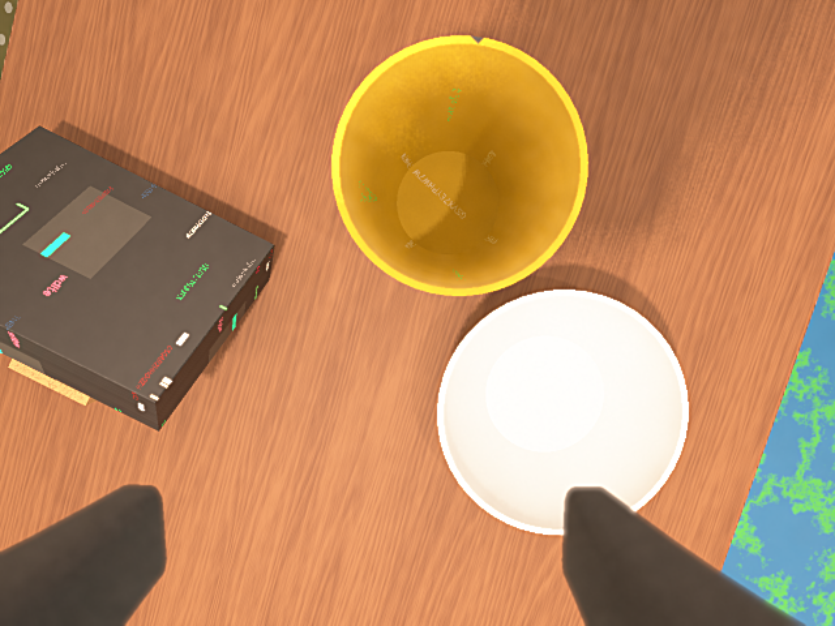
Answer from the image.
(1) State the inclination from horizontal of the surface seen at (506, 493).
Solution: about 64°
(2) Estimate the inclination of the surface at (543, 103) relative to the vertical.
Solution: about 1°
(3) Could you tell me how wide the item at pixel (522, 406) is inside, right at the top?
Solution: about 13.0 cm
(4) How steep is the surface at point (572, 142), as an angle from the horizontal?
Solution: about 89°
